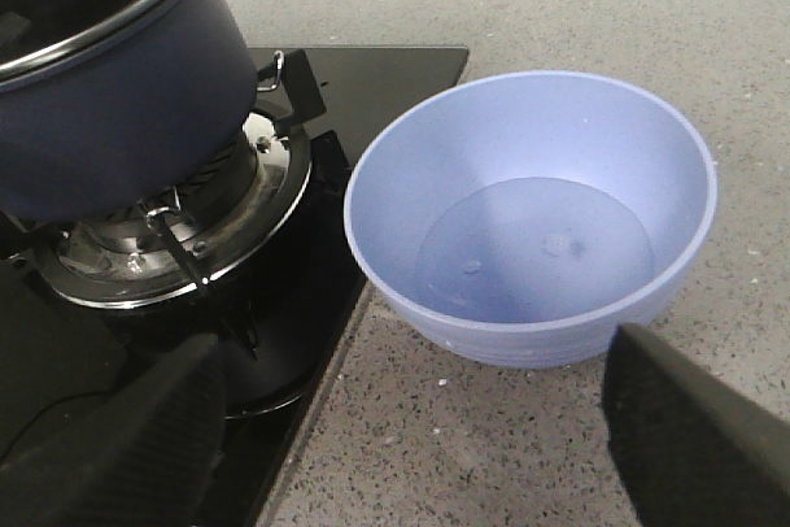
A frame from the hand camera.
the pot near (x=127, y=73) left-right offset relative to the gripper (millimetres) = left: 124
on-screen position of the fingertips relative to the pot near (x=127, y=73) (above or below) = below
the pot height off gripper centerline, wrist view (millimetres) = up: 26
